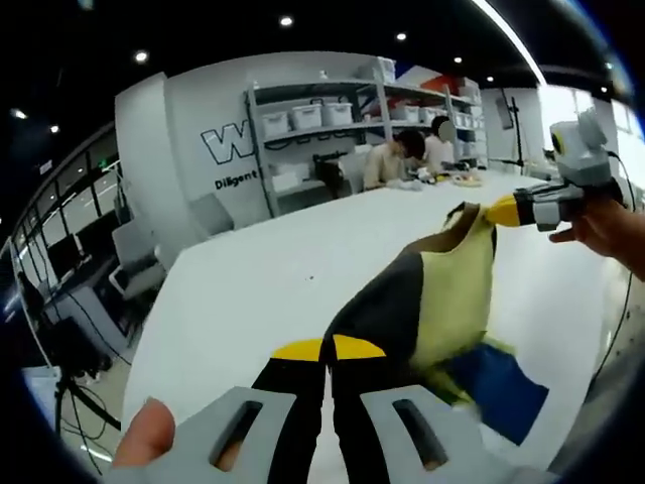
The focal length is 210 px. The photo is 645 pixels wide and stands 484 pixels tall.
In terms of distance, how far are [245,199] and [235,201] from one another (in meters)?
0.126

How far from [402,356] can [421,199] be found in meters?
0.886

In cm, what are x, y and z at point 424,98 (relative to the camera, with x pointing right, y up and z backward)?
(161.6, 237.7, -268.8)

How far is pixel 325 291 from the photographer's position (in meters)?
0.432

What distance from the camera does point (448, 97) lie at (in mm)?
2448

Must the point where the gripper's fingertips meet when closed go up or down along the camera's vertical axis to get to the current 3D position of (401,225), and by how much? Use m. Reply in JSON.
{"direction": "up", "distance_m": 0.104}

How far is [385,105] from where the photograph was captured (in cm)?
209.0

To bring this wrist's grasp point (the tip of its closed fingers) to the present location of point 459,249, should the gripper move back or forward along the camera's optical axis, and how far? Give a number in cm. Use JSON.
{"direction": "forward", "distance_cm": 2.2}

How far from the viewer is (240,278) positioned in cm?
53.7

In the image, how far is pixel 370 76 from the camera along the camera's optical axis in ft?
6.990

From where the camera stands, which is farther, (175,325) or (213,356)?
(175,325)

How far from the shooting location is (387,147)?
150.1 cm

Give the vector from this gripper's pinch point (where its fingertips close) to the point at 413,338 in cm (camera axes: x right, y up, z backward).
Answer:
(6.2, -1.6, -0.4)

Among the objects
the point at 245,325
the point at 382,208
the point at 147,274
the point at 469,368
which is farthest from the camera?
the point at 147,274

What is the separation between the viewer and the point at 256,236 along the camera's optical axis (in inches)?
32.39

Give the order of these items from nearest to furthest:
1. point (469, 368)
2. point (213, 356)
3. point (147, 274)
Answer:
point (469, 368) → point (213, 356) → point (147, 274)

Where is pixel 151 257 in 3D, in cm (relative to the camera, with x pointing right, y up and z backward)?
(-155.2, -13.9, -141.8)

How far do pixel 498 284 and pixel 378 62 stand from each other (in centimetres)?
289.6

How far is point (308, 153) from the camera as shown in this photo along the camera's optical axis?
2.556 meters

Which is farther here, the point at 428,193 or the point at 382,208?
the point at 428,193

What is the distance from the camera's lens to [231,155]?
7.135 feet

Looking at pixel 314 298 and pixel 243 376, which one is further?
pixel 314 298

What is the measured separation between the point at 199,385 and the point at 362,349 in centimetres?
32.4

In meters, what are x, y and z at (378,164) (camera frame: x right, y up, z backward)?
(0.387, 0.581, -1.515)

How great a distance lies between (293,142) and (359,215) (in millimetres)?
2034

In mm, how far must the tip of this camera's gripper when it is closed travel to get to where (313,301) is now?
293

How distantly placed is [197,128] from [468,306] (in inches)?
107.85
